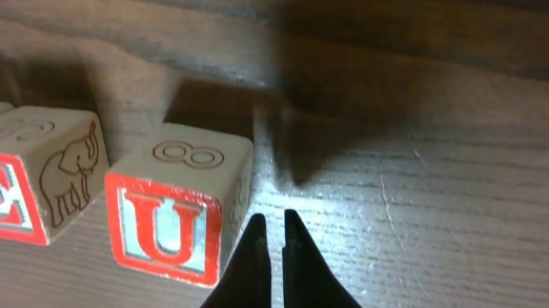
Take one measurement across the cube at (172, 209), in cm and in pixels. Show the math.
Physical size: about 4.1 cm
Edges: (157, 274), (192, 127)
Size in the image = sqrt((192 - 157)^2 + (274 - 127)^2) = 151 px
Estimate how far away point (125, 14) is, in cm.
9.6
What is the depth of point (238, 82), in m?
0.10
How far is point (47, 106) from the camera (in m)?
0.11
